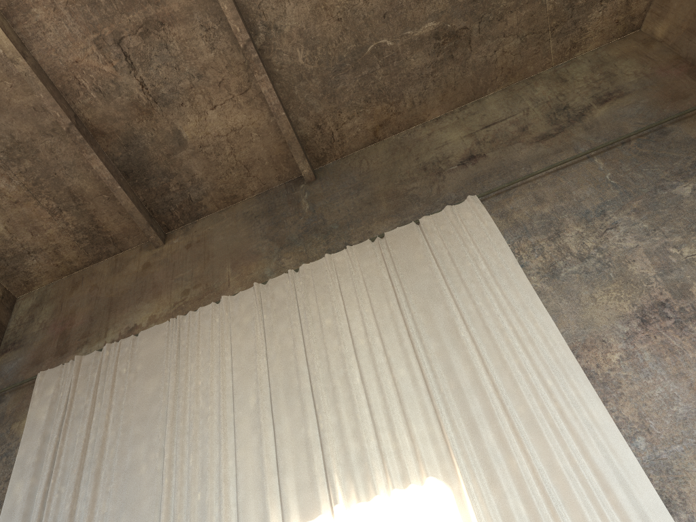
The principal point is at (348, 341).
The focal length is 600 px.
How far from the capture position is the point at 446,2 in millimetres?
9695

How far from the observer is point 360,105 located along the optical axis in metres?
10.7

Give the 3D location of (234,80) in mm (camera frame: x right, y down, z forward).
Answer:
(-1904, -4370, 9991)

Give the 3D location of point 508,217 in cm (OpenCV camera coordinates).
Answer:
(231, -180, 863)

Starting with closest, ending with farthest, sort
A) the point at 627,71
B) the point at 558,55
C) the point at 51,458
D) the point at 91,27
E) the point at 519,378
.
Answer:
the point at 519,378 < the point at 51,458 < the point at 91,27 < the point at 627,71 < the point at 558,55

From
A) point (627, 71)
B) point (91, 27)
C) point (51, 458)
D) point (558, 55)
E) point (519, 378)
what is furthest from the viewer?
point (558, 55)

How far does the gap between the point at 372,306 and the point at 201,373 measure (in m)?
2.64

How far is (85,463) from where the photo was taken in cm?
827

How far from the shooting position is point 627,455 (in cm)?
570

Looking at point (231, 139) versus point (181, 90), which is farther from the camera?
point (231, 139)

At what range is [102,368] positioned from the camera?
9.44 metres

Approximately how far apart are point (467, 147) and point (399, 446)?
5.84 m

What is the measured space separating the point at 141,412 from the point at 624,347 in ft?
20.8

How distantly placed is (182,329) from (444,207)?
175 inches

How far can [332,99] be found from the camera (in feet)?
34.4

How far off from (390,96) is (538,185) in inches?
135

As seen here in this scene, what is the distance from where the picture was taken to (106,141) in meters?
10.3

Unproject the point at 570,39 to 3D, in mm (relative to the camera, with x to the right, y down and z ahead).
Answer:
(3898, -5289, 10460)

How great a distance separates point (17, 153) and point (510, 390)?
9113mm

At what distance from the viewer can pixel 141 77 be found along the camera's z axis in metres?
9.72

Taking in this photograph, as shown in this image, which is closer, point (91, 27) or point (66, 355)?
point (91, 27)

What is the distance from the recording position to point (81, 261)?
1193cm

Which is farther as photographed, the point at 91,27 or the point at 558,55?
the point at 558,55
